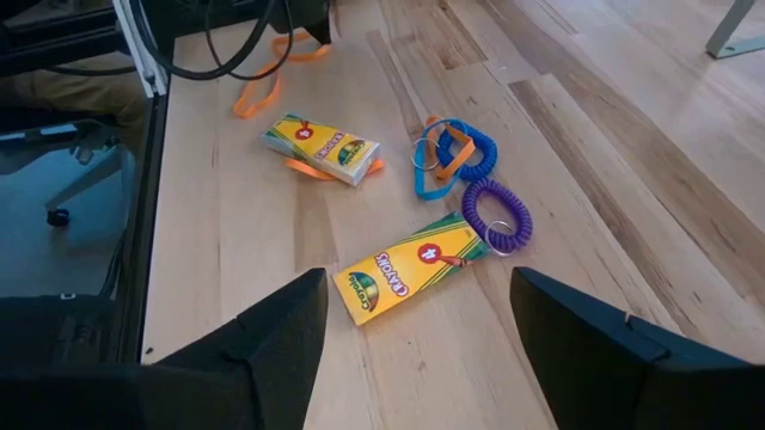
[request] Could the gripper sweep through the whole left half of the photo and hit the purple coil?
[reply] no
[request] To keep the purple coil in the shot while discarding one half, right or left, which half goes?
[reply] left
